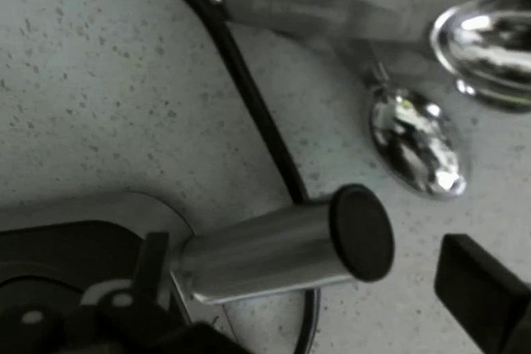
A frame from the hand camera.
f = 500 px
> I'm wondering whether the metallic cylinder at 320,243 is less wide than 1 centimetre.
No.
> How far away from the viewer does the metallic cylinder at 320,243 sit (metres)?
0.160 metres.
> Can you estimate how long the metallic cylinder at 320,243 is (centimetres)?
8.4 centimetres.
